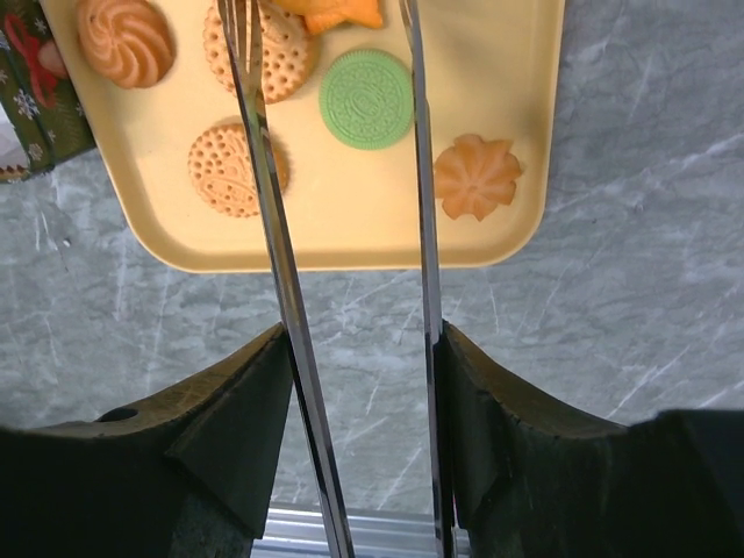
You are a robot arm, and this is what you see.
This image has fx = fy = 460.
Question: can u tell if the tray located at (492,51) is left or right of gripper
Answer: right

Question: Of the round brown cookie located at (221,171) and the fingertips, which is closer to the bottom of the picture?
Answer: the fingertips

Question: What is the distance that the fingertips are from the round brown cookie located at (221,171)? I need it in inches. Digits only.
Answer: 5.2

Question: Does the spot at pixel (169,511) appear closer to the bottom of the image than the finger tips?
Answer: yes

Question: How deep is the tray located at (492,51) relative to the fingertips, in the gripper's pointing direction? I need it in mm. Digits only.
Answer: 122

